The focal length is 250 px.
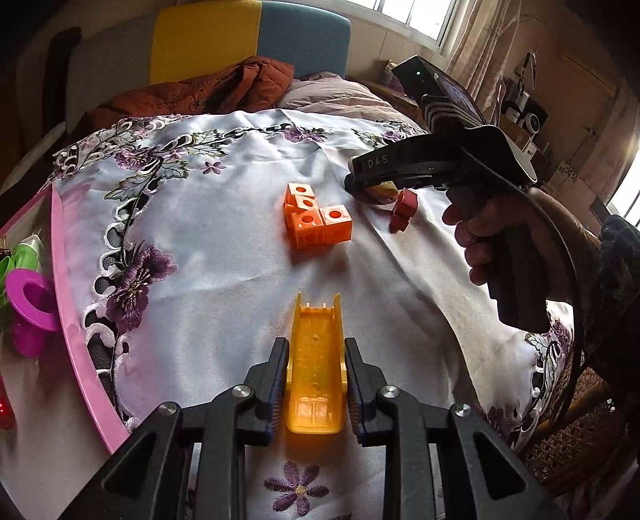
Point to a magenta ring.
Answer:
(30, 296)

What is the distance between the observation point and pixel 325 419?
9.3 cm

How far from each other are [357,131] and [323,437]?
440 mm

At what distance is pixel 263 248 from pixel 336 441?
0.128 m

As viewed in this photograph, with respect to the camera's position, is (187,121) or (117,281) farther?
(187,121)

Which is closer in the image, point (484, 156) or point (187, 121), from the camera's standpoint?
point (484, 156)

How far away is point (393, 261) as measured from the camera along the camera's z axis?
187 mm

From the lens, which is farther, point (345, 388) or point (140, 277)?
point (140, 277)

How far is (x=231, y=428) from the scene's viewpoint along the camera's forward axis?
0.196 ft

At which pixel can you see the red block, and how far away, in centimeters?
(404,203), 19.9 centimeters

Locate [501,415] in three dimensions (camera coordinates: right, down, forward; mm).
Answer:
(137, 100, 121)

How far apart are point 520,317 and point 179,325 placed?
0.212m

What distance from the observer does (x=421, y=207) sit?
25.1 cm

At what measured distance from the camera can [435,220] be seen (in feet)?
0.812

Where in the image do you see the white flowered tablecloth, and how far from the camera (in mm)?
(223, 256), 154 mm

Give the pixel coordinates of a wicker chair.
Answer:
[581, 419]

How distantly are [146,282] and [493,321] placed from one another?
0.271m

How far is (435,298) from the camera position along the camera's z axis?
172mm

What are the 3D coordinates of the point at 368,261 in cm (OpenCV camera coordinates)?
(4.0, -1.3, 18.2)

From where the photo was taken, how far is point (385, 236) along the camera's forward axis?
0.205 meters

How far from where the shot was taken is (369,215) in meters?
0.220
